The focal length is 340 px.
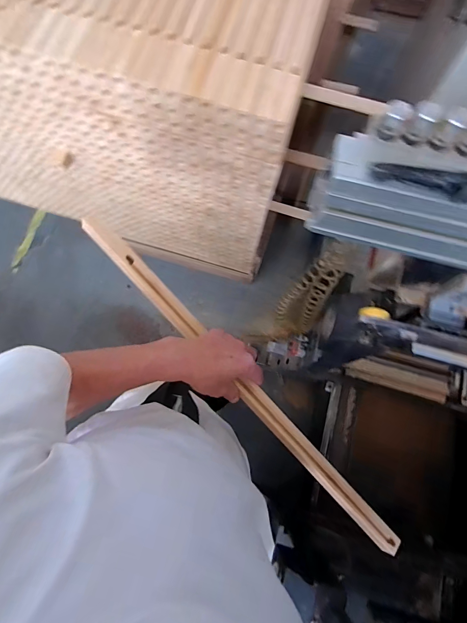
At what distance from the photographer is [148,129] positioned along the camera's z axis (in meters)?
0.513

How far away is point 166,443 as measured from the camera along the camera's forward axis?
339 mm

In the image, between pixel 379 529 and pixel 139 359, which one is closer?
pixel 139 359

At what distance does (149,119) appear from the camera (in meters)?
0.489

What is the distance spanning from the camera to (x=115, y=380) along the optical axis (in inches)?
15.21

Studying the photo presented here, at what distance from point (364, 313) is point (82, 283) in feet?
4.624

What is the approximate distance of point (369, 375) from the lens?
1095mm

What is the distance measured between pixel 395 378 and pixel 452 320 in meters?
0.573

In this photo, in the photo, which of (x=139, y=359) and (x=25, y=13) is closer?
(x=139, y=359)

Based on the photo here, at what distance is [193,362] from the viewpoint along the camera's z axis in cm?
39.9

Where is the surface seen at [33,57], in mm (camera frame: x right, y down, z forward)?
(-268, -339, 445)

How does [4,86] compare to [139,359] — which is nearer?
[139,359]

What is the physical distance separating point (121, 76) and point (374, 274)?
2.066 feet

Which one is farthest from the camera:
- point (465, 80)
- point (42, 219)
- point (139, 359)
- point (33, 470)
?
point (42, 219)

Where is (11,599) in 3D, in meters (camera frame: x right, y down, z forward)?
(-0.103, 0.133, 0.152)

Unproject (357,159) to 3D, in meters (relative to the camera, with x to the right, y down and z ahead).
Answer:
(0.116, -0.142, 0.326)

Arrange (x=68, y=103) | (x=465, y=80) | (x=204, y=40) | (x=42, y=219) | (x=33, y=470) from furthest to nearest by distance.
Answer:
(x=42, y=219) → (x=465, y=80) → (x=68, y=103) → (x=204, y=40) → (x=33, y=470)

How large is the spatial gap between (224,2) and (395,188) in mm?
387

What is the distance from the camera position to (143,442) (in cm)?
31.0

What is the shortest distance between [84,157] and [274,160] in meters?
0.391

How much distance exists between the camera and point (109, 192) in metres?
0.769

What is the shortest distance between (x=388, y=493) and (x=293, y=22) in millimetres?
1335

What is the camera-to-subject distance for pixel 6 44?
1.473ft
